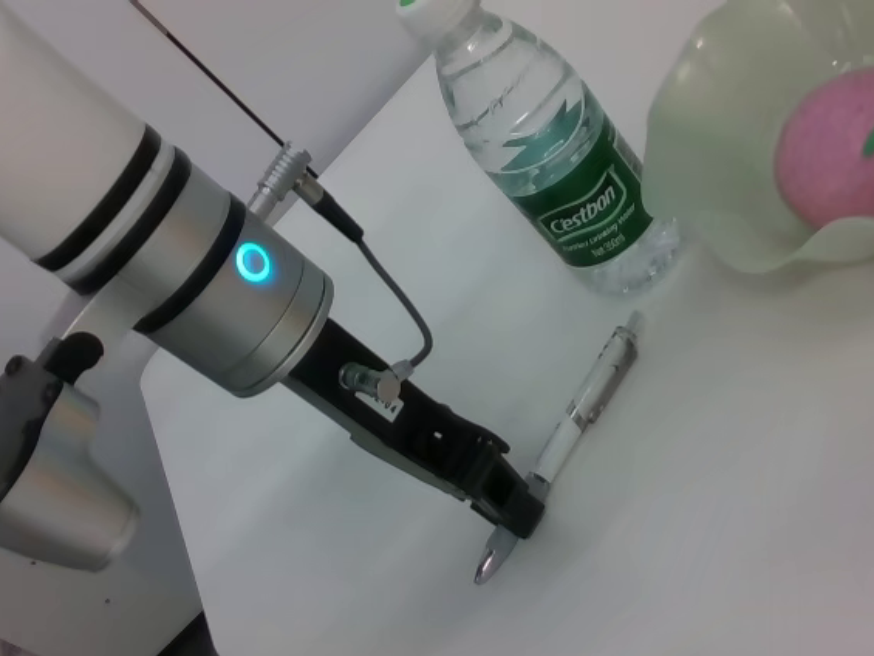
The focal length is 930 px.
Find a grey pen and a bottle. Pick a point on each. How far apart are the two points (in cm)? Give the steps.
Grey pen: at (619, 355), depth ≈ 44.6 cm
Bottle: at (529, 123), depth ≈ 40.9 cm
Difference across the image ≈ 11.0 cm
Depth difference = 44.6 − 40.9 = 3.7 cm
Total distance = √(difference across the image² + depth difference²) = √(11.0² + 3.7²) = 11.6 cm
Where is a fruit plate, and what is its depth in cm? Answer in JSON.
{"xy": [757, 54], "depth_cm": 45.7}
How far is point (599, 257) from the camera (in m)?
0.451
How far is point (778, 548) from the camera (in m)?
0.341
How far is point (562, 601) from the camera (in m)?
0.389
